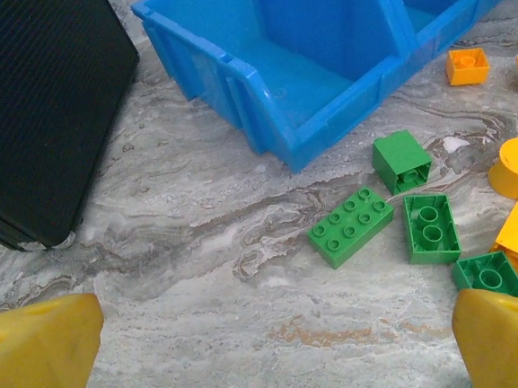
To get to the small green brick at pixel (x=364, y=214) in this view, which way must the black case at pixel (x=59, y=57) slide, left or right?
Right
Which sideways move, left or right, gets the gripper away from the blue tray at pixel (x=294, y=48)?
Left
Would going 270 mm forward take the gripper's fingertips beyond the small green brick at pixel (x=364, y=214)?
Yep
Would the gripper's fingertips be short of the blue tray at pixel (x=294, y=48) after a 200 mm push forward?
Yep
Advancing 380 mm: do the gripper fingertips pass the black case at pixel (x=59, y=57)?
Yep
